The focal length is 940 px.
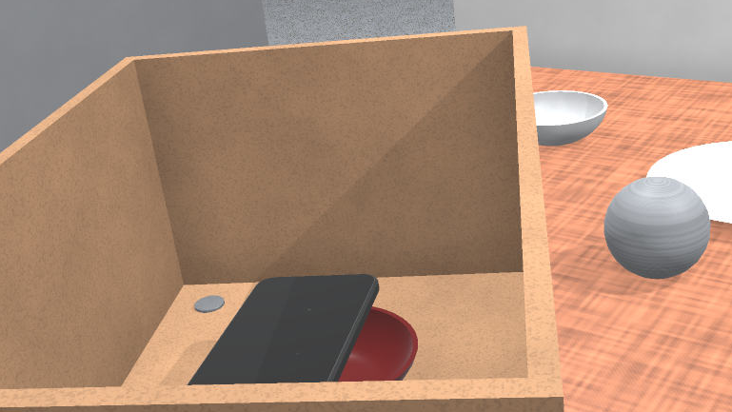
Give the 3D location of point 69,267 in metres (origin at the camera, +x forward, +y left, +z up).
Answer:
(0.509, 0.160, -0.033)

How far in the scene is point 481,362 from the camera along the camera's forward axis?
544 mm

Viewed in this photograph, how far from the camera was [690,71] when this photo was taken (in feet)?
3.197

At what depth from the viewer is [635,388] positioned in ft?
1.673

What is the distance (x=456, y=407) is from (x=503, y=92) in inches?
14.70

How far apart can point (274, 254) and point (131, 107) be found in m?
0.140

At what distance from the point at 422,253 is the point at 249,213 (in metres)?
0.121

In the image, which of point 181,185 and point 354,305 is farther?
point 181,185

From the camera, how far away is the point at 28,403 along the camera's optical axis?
10.18 inches

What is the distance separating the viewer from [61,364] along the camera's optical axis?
0.495 m

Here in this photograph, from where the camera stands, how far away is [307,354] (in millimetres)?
480

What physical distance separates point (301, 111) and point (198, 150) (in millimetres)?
77

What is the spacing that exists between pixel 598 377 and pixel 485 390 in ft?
0.999

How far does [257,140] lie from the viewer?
2.039ft

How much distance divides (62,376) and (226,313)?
0.500ft

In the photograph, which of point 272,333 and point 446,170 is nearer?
point 272,333

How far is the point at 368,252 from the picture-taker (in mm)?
646

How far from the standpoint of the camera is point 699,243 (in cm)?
58.2

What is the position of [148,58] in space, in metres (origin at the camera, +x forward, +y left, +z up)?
(0.608, 0.140, 0.095)

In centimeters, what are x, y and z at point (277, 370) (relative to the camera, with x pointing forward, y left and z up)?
(47.1, 4.4, -8.3)
